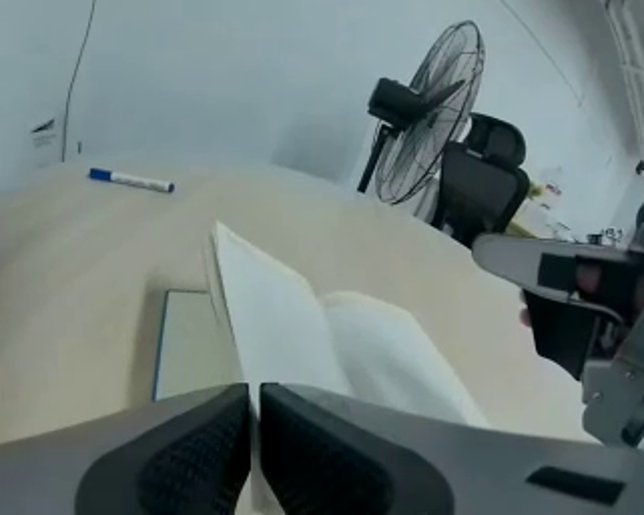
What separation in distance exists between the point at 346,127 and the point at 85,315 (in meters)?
1.693

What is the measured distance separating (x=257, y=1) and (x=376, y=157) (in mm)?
890

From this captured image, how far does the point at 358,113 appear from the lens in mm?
1649

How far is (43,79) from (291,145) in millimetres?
1203

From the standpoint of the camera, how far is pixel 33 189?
1.044 ft

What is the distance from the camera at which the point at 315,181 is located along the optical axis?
87.3cm

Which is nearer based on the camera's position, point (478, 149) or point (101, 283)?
point (101, 283)

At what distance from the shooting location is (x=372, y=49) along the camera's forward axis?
1472 millimetres

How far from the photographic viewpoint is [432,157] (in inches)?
39.14

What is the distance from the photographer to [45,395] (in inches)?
5.64

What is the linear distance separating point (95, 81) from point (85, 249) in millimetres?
1183

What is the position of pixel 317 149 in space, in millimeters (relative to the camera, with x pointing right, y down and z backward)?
(-9, -611, -1660)

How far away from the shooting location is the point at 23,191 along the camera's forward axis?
1.000ft

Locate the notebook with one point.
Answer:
(291, 323)

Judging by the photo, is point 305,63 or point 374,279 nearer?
point 374,279

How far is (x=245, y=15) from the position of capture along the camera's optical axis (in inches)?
42.67

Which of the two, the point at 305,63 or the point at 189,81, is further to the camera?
the point at 305,63

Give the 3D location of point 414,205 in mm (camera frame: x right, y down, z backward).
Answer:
(710, -389, -2321)
